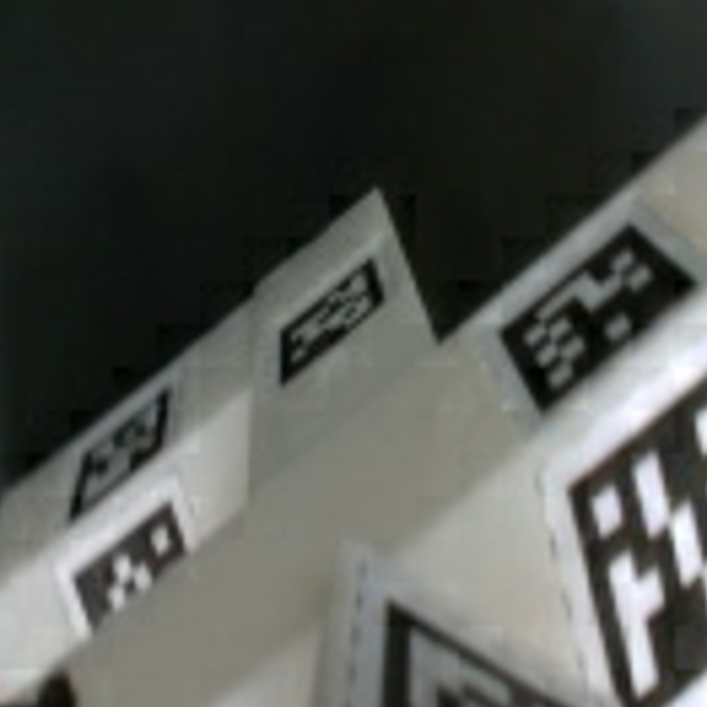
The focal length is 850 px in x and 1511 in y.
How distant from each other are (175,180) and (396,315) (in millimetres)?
65

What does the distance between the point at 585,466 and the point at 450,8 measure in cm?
10.1

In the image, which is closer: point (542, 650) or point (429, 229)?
point (542, 650)

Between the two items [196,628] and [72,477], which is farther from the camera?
[72,477]

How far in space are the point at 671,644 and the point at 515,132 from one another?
0.101m

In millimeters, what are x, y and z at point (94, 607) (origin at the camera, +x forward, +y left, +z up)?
(157, 47, -26)

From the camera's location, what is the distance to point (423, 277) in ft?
0.618

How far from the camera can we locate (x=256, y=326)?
167 mm

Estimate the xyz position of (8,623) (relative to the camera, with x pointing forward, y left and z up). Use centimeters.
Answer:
(15.5, 6.1, -2.7)

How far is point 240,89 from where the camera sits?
178mm

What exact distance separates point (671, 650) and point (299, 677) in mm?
42

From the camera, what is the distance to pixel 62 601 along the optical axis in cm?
15.6

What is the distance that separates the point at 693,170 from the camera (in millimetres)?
110

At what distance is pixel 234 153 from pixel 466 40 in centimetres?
5.1

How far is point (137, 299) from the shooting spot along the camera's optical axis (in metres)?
0.182

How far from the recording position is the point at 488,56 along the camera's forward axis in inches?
7.17

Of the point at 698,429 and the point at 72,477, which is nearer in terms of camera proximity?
the point at 698,429

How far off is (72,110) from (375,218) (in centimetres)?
6.3

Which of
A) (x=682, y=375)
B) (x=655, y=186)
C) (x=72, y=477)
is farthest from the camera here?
(x=72, y=477)

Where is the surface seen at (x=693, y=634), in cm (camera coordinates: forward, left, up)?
(9.6, -3.8, -1.8)

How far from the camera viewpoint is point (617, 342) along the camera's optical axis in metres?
0.095

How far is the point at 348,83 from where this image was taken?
18.0cm

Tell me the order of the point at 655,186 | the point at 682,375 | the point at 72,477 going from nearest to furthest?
the point at 682,375, the point at 655,186, the point at 72,477
